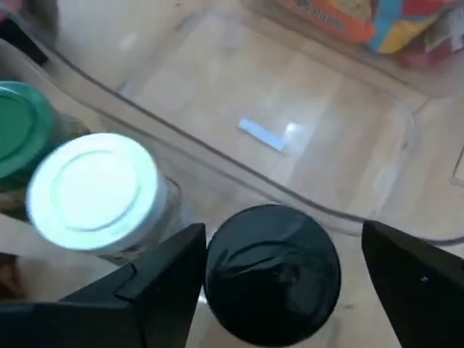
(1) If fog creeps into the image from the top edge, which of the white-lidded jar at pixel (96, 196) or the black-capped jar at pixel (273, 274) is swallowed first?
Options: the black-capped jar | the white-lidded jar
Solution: the white-lidded jar
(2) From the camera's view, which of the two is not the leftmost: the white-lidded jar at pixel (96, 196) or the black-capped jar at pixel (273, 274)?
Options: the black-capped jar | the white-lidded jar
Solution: the black-capped jar
